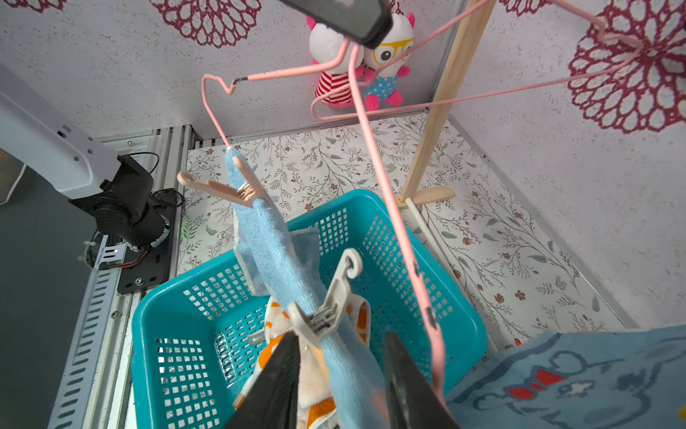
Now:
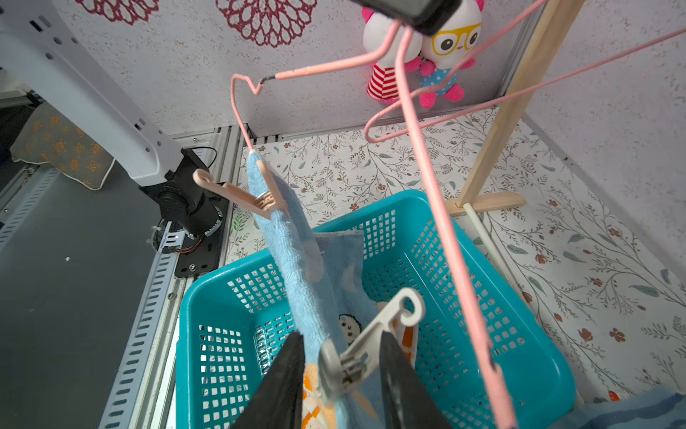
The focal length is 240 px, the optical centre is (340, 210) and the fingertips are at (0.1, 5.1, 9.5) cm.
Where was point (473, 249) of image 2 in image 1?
[413, 238]
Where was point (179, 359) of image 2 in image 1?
[136, 375]
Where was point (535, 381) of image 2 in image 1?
[460, 339]
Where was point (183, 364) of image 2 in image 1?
[141, 379]
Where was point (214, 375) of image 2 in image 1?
[175, 385]
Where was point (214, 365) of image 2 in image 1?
[174, 375]
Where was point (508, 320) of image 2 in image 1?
[440, 293]
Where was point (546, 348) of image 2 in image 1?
[467, 311]
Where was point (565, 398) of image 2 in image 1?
[481, 348]
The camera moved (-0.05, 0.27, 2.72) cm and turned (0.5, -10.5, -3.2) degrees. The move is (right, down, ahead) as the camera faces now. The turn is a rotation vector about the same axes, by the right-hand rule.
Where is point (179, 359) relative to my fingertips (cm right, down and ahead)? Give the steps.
Same point in image 1: (136, 375)
Lens distortion: small
Without the rotation = (136, 375) rotated by (-0.5, 10.5, 3.2) degrees = (194, 348)
Shift in x = 194 − 179 = 15 px
Pixels from centre = 194 − 340 = -146 px
Depth = (focal length × move right − pixels from centre × move ahead) ÷ shift = (240 × (-0.05) − (-146) × 2.72) ÷ 15 = (-12 − (-397.12)) ÷ 15 = 385.12 ÷ 15 = 25.7 cm
Right of the camera ≈ -17.2 cm
Down from the camera ≈ 15.0 cm
Offset = (right, down, depth) − fingertips = (-17.2, 15.0, 25.7) − (0.1, 5.1, 9.5) = (-17.3, 9.9, 16.2) cm
Between the fingers? no
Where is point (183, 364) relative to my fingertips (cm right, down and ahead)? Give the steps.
Same point in image 1: (141, 379)
Lens distortion: small
Without the rotation = (141, 379) rotated by (-0.5, 10.5, 3.2) degrees = (198, 352)
Shift in x = 198 − 183 = 15 px
Pixels from centre = 198 − 340 = -142 px
Depth = (focal length × move right − pixels from centre × move ahead) ÷ shift = (240 × (-0.05) − (-142) × 2.72) ÷ 15 = (-12 − (-386.24)) ÷ 15 = 374.24 ÷ 15 = 24.9 cm
Right of the camera ≈ -16.3 cm
Down from the camera ≈ 15.0 cm
Offset = (right, down, depth) − fingertips = (-16.3, 15.0, 24.9) − (0.1, 5.1, 9.5) = (-16.4, 9.9, 15.4) cm
Between the fingers? no
